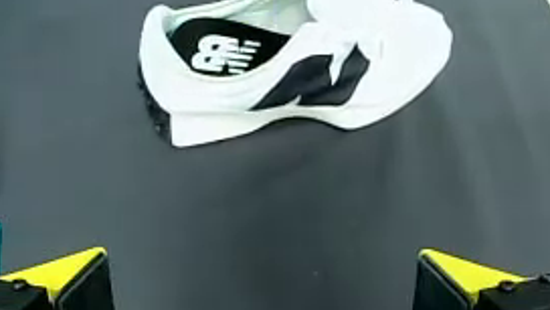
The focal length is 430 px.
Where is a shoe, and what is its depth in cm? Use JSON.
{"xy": [338, 49], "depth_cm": 33.1}
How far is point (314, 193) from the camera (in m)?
0.353
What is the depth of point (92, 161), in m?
0.350
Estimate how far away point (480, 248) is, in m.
0.336
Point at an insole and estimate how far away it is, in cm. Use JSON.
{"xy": [217, 45], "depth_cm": 33.7}
